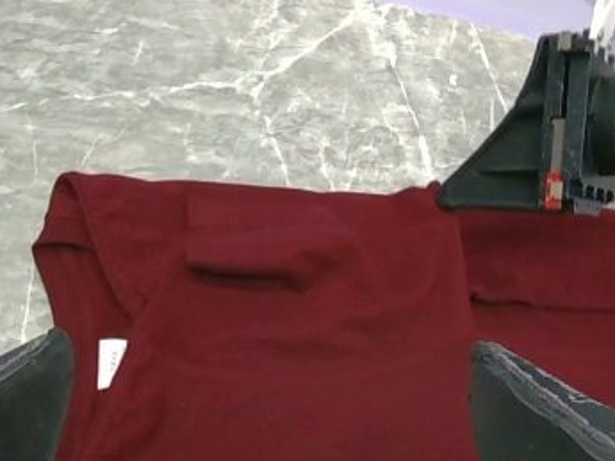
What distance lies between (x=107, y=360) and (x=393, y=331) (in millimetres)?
183

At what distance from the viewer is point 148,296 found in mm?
418

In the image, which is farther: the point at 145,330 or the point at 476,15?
the point at 476,15

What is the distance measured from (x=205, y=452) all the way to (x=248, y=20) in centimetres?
37.7

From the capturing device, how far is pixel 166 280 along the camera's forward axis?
0.43m

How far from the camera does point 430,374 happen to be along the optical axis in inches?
17.70

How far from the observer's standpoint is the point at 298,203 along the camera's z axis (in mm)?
497

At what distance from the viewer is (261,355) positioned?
419 millimetres

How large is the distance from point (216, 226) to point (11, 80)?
184 millimetres

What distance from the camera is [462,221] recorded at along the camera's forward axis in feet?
1.72

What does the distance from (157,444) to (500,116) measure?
423 mm

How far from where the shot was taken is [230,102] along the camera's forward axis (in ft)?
1.78

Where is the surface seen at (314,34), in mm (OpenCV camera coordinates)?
(6, -170, 617)

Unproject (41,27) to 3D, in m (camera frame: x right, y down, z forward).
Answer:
(-0.200, -0.153, 0.530)

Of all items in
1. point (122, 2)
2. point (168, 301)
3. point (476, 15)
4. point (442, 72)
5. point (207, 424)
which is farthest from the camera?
point (476, 15)

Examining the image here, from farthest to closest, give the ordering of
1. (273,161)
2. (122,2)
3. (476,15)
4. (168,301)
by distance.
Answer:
(476,15), (122,2), (273,161), (168,301)

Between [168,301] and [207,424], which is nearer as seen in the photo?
[207,424]

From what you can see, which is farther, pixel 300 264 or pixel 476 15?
pixel 476 15

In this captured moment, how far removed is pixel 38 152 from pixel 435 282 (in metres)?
0.28

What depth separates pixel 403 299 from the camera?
476 millimetres

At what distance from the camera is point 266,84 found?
22.27 inches

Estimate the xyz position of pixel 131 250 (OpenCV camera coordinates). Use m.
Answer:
(-0.110, 0.012, 0.431)

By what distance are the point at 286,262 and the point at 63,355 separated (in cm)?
31.6
